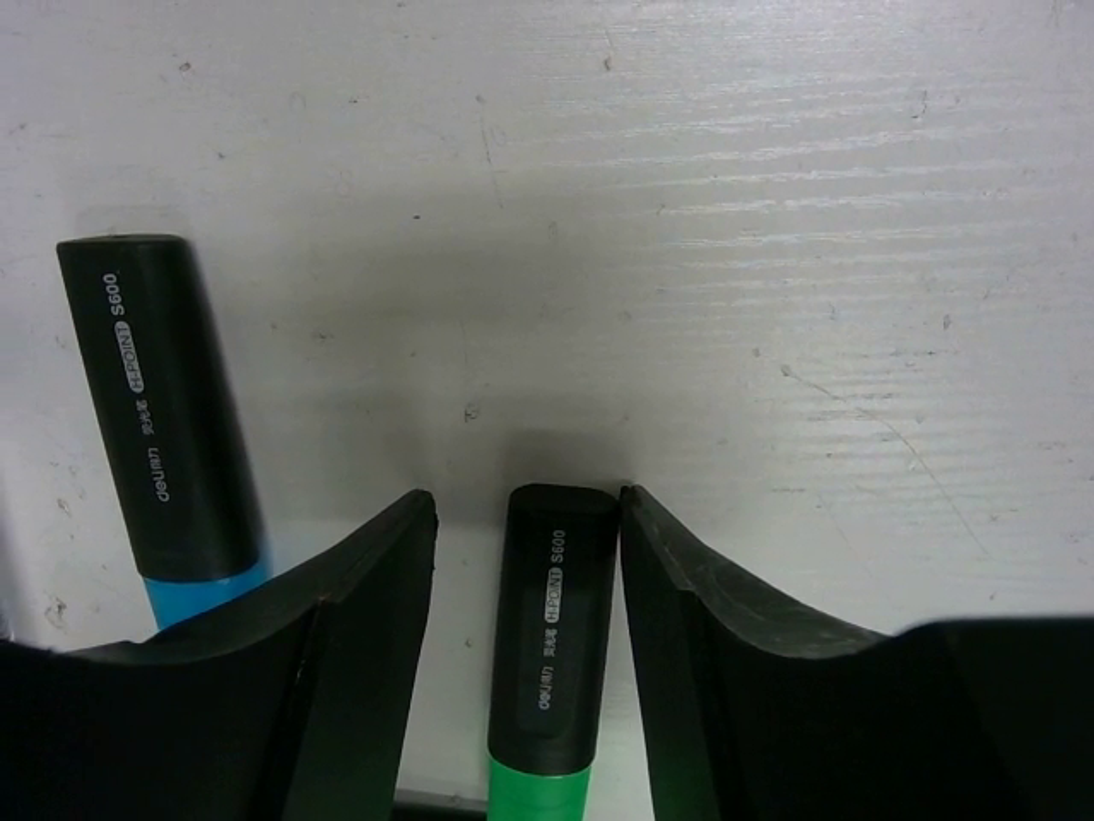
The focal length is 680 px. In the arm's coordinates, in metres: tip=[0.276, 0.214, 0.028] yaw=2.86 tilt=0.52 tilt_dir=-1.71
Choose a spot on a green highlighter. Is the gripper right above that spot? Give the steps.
Green highlighter: at (559, 529)
Spot straight below the gripper: (526, 502)
Error right in the image ~ 0.008 m
Error up in the image ~ -0.001 m
Image right, in the arm's axes = (cos(yaw), sin(yaw)) = (cos(2.86), sin(2.86)) = (-0.961, 0.278)
Image up, in the arm's axes = (-sin(yaw), cos(yaw)) = (-0.278, -0.961)
Move = error right * image right + error up * image up = 0.008 * (-0.961, 0.278) + (-0.001) * (-0.278, -0.961) = (-0.007, 0.003) m
Goal = tip + move = (0.276, 0.214) + (-0.007, 0.003) = (0.269, 0.217) m
Length of the move = sqrt((-0.007)**2 + 0.003**2) = 0.008 m
Lined up (within 0.02 m)? 0.008 < 0.02, so yes
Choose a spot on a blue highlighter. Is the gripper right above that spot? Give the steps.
Blue highlighter: at (139, 307)
Spot straight below the gripper: (526, 502)
Error right in the image ~ -0.071 m
Error up in the image ~ 0.046 m
Image right, in the arm's axes = (cos(yaw), sin(yaw)) = (cos(2.86), sin(2.86)) = (-0.961, 0.278)
Image up, in the arm's axes = (-sin(yaw), cos(yaw)) = (-0.278, -0.961)
Move = error right * image right + error up * image up = -0.071 * (-0.961, 0.278) + 0.046 * (-0.278, -0.961) = (0.055, -0.064) m
Goal = tip + move = (0.276, 0.214) + (0.055, -0.064) = (0.331, 0.150) m
Length of the move = sqrt(0.055**2 + (-0.064)**2) = 0.084 m
Lined up (within 0.02 m)? 0.084 >= 0.02, so no
